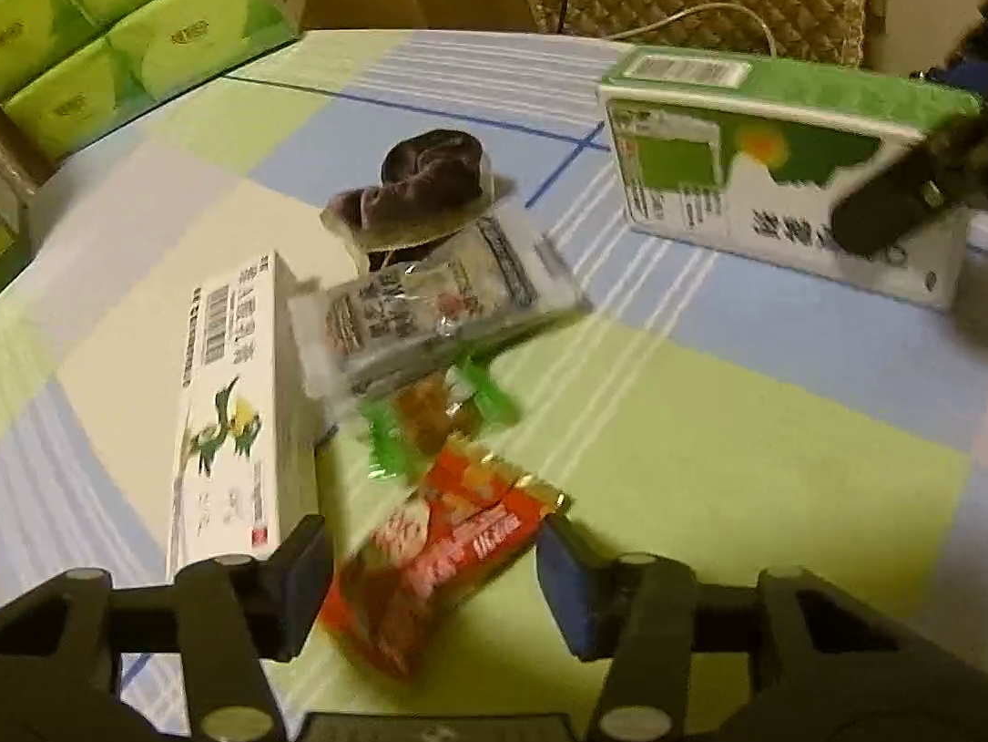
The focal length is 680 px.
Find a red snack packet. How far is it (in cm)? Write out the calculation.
Location: (473, 511)
Opposite edges: (355, 647), (511, 466)
Apparent size = √((511 - 355)² + (647 - 466)²) = 239 px
Real size ≈ 6.2 cm
Distance from the camera = focal length · real size / apparent size = 680 · 6.2 / 239 = 17.6 cm
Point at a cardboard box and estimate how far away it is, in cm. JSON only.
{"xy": [737, 149], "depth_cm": 17.4}
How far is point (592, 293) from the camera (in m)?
0.216
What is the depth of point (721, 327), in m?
0.190
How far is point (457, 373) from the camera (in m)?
0.206
